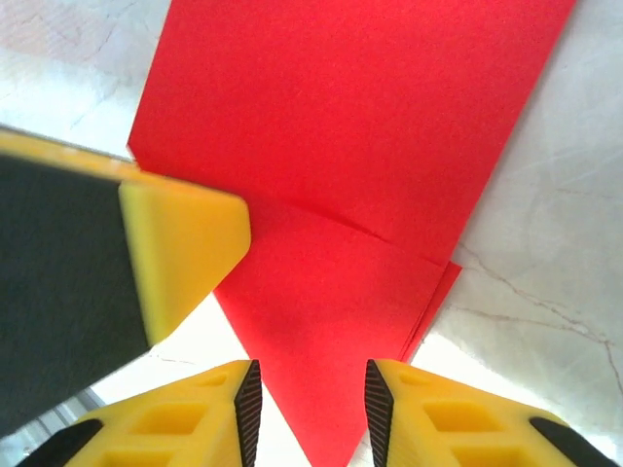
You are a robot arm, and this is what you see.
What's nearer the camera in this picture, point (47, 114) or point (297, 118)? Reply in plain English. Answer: It's point (297, 118).
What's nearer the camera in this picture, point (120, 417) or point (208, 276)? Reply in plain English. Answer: It's point (120, 417).
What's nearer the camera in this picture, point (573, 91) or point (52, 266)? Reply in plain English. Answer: It's point (52, 266).
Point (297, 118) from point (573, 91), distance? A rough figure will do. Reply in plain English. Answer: About 8 cm.
